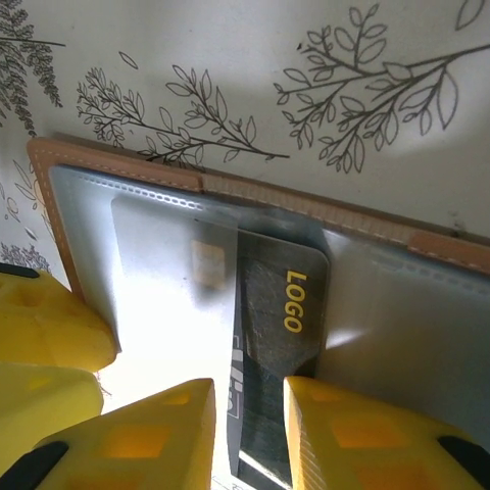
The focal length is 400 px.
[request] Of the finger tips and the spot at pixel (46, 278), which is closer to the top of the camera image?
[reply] the spot at pixel (46, 278)
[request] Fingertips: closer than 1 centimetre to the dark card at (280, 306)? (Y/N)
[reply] N
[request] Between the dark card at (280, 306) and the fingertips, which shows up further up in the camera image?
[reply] the dark card at (280, 306)
